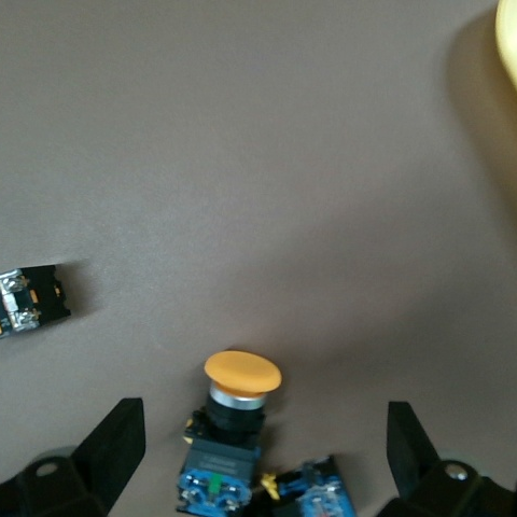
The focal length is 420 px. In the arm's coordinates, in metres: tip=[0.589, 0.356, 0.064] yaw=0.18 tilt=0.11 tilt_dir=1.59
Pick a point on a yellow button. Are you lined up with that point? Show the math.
Yellow button: at (246, 374)
Spot straight below the gripper: (273, 380)
Offset right in the picture ≈ -0.014 m
Offset up in the picture ≈ 0.003 m
Picture right, in the arm's axes = (cos(yaw), sin(yaw)) = (cos(0.18), sin(0.18)) = (0.984, 0.179)
Picture up, in the arm's axes = (-sin(yaw), cos(yaw)) = (-0.179, 0.984)
Move = offset right × picture right + offset up × picture up = -0.014 × (0.984, 0.179) + 0.003 × (-0.179, 0.984) = (-0.014, 0.000) m
Goal = tip + move = (0.589, 0.356) + (-0.014, 0.000) = (0.575, 0.356) m
Distance to move = √((-0.014)² + 0.000²) = 0.014 m
Lined up (within 0.02 m)? 0.014 < 0.02, so yes
